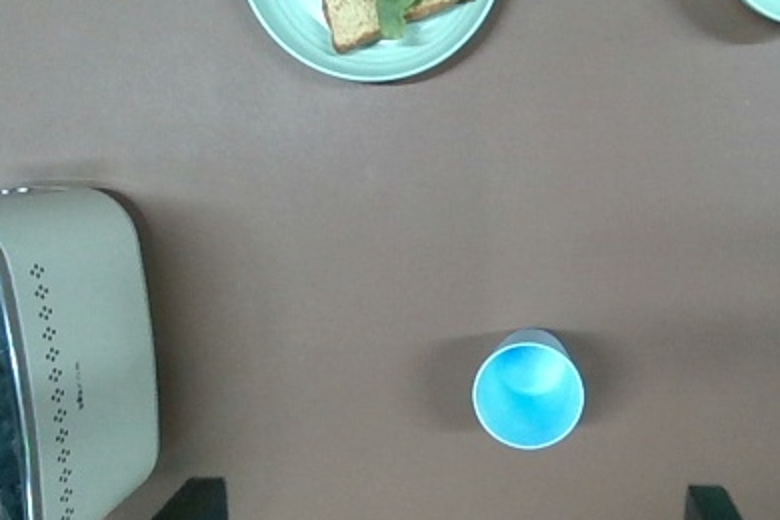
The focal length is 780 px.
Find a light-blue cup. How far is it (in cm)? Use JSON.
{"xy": [529, 387], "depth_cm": 60.2}
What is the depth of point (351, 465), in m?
0.637
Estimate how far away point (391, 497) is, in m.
0.639
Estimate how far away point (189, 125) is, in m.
0.605
